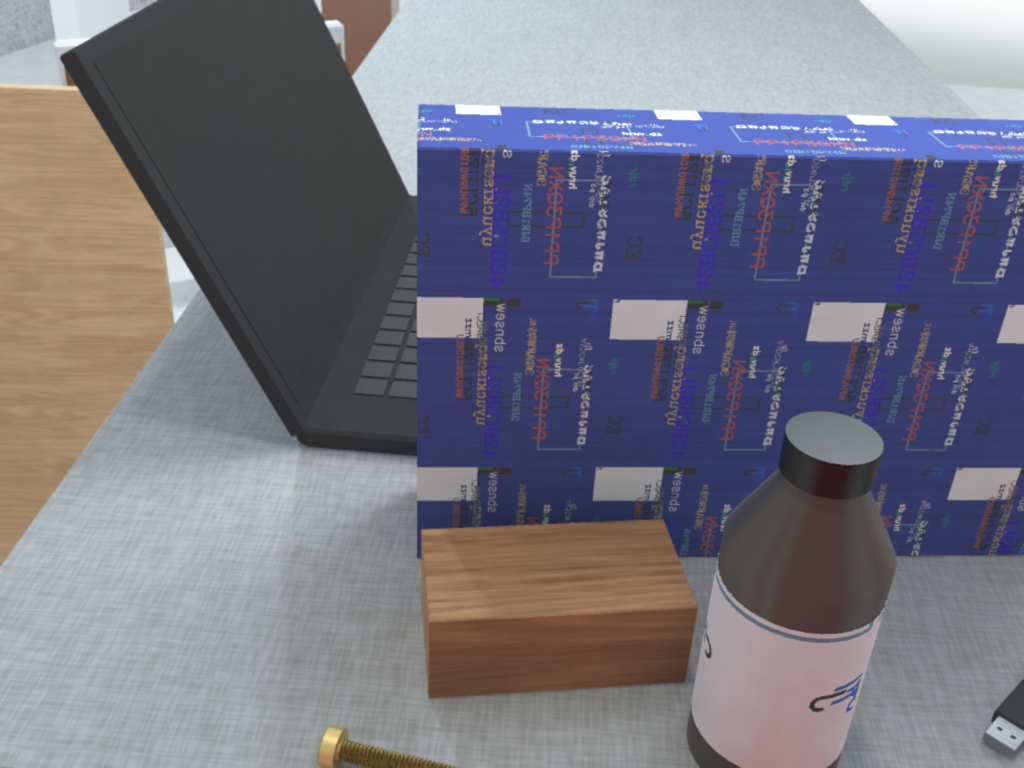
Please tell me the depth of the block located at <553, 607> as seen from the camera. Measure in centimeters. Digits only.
40.8
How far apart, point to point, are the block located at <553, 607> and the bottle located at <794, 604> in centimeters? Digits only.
10.2
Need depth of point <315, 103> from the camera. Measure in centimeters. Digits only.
71.3
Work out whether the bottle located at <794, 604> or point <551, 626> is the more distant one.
point <551, 626>
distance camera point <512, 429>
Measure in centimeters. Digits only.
45.7
